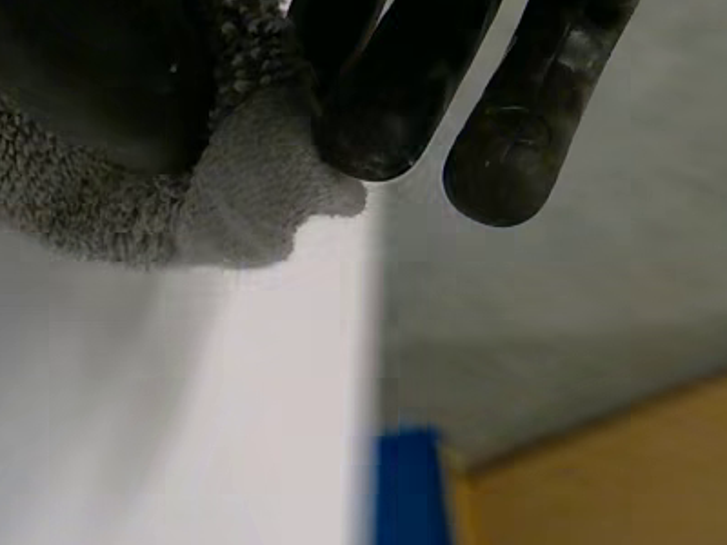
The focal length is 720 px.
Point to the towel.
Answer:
(26,178)

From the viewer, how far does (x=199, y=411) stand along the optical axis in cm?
24.1

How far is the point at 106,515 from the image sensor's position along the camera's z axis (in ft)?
0.63

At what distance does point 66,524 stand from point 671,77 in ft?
2.44

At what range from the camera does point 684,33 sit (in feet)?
2.36

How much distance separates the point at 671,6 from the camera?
0.70 metres

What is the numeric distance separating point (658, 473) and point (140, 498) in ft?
3.38

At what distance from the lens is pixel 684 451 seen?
108.7 cm

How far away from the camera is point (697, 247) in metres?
0.94

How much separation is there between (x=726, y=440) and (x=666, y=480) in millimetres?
97

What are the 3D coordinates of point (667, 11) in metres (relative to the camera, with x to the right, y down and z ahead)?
(0.288, -0.249, 0.702)

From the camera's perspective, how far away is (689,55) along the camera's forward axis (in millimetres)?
736

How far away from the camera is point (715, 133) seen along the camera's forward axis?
80.3 centimetres

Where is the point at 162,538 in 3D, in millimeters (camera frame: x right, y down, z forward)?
(-59, 78, 210)
